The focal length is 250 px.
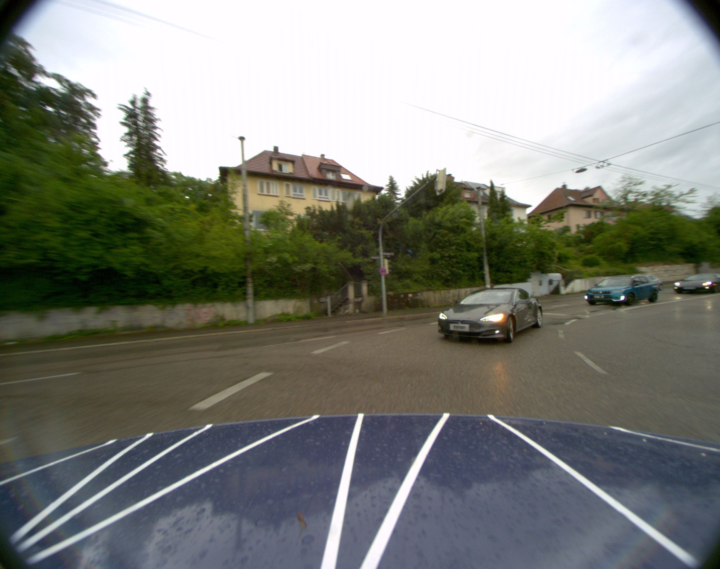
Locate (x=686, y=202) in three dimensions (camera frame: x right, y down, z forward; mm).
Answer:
(41947, -10890, 32659)

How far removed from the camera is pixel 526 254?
2136 cm

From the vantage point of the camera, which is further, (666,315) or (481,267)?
(481,267)

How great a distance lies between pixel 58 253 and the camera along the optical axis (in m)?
8.29

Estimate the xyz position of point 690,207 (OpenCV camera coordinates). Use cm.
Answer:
(4147, -1008, 3186)

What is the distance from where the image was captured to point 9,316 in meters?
8.73

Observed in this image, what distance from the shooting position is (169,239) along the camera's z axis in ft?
36.2

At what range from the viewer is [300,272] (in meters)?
13.3

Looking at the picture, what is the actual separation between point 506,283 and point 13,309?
89.7 ft

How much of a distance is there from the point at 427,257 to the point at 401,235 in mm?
3433

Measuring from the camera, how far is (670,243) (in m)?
33.8

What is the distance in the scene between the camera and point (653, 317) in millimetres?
11848

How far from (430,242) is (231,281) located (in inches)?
548

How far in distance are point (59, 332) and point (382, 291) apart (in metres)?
14.6

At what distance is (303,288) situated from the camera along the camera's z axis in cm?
1388

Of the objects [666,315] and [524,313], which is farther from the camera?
[666,315]

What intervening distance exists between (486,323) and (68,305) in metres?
14.6

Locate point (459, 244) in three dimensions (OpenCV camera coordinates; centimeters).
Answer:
(784, -341, 2021)

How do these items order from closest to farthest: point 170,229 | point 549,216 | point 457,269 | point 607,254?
point 170,229
point 457,269
point 607,254
point 549,216

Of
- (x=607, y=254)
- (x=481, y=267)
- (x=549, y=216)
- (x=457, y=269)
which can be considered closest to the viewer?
(x=457, y=269)

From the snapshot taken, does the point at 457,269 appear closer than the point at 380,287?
No

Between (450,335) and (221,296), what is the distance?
34.9ft

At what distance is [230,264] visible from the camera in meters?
11.9
